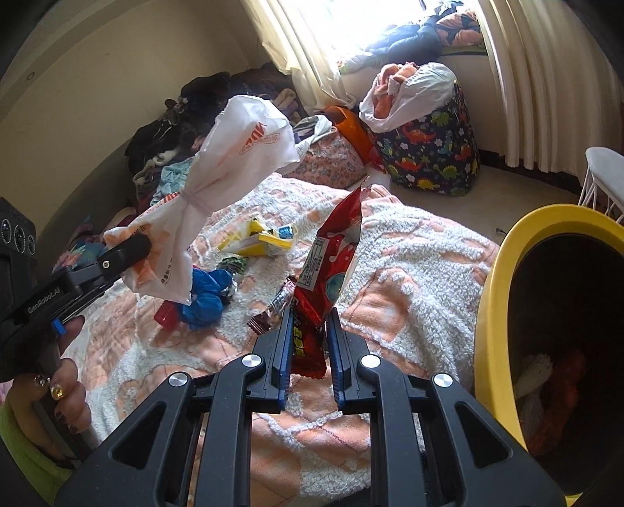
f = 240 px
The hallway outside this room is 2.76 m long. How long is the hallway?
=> 2.76 m
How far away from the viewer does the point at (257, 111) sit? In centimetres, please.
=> 13.7 cm
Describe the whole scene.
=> A black gripper holds a shiny wrapper over a bed with a fluffy, patterned cover, while a hand at the left works a second gripper holding a white plastic bag. More wrappers lie on the bed, and an open bin stands at the right. Behind are piled clothes, stuffed bags and a bright window with pale curtains.
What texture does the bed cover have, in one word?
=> Fluffy
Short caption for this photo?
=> Gripper tidying up a bedroom
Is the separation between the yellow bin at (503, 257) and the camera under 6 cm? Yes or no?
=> No
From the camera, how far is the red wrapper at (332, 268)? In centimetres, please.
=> 11.8 cm
